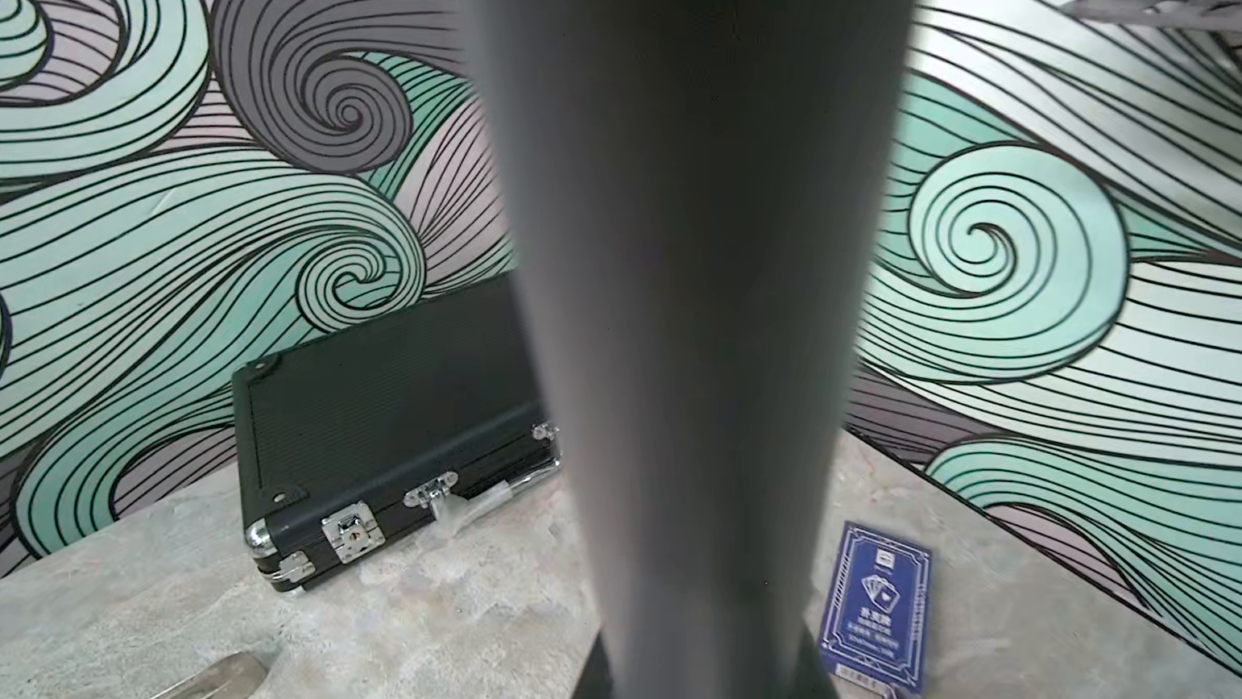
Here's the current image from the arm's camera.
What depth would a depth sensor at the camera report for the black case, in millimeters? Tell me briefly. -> The black case lies at roughly 437 mm from the camera.
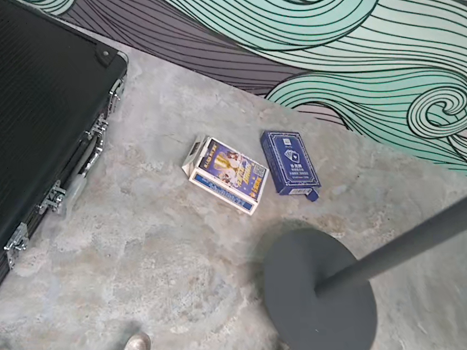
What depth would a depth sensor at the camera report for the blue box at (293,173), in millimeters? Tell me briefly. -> The blue box at (293,173) lies at roughly 511 mm from the camera.
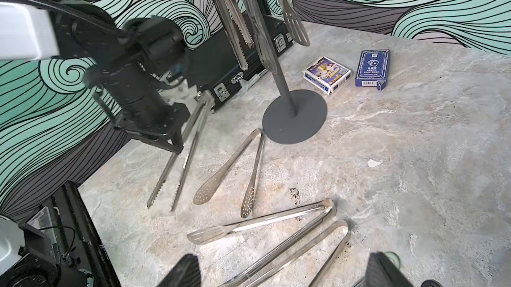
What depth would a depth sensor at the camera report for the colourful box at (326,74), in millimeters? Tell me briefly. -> The colourful box at (326,74) lies at roughly 590 mm from the camera.
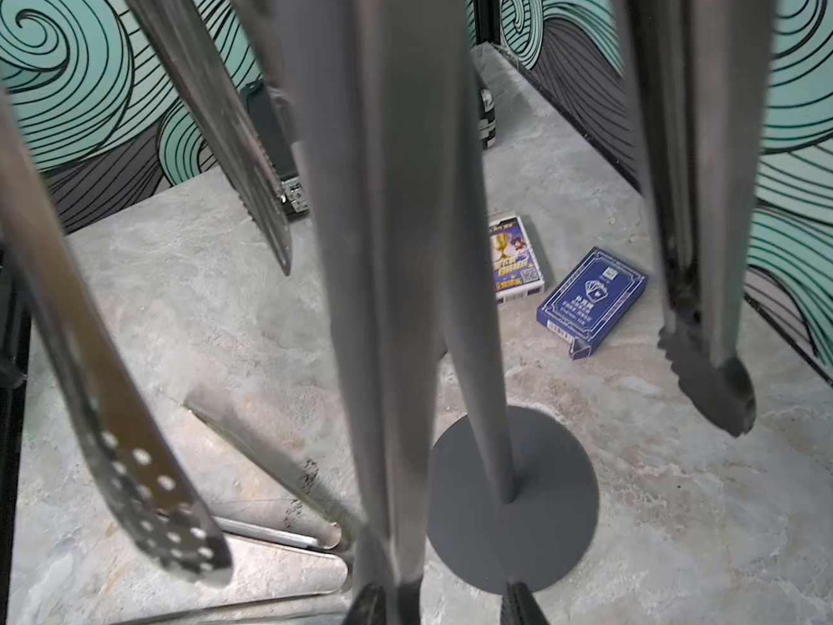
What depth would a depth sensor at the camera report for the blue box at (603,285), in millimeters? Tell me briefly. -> The blue box at (603,285) lies at roughly 413 mm from the camera.
